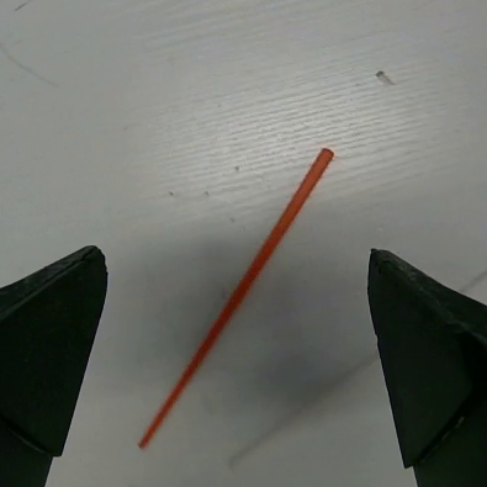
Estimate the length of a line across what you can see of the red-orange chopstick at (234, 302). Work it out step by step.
Real size ~ 18.6 cm
Edges: (143, 448), (329, 151)
Size in pixels = sqrt((329 - 143)**2 + (448 - 151)**2) = 350 px
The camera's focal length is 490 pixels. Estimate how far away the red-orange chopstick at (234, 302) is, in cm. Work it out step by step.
Depth = focal length * real size / size in pixels = 490 * 18.6 / 350 = 26.0 cm
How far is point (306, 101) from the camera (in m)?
0.247
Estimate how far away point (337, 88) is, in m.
0.246
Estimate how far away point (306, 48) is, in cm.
24.6
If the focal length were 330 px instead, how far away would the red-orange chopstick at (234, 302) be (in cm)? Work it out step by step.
Depth = focal length * real size / size in pixels = 330 * 18.6 / 350 = 17.5 cm
